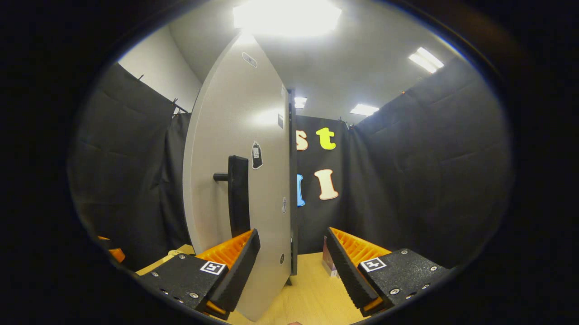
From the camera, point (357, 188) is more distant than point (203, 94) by 1.014 metres.
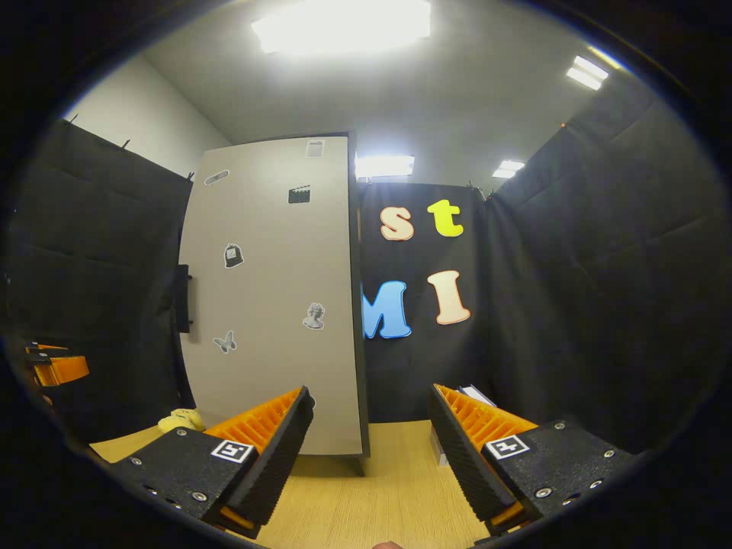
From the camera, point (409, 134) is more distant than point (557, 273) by 1.575 metres.
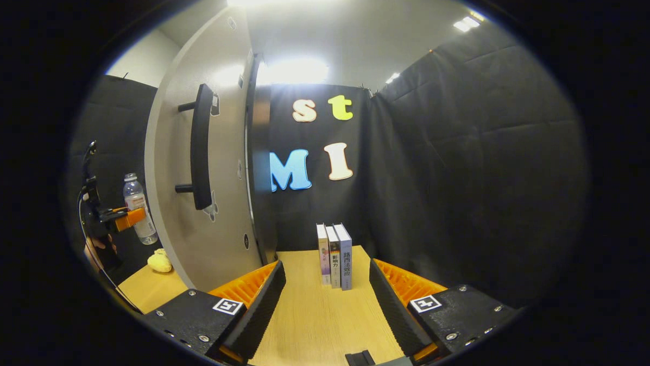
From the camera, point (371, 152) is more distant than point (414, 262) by 0.434 metres.
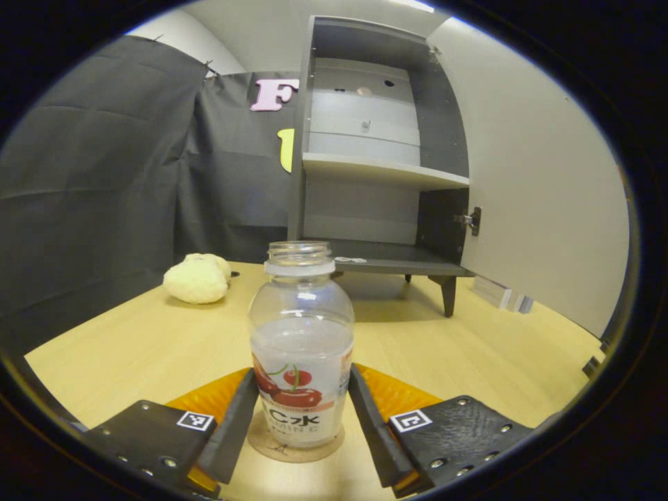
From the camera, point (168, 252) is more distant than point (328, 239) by 0.184 metres.
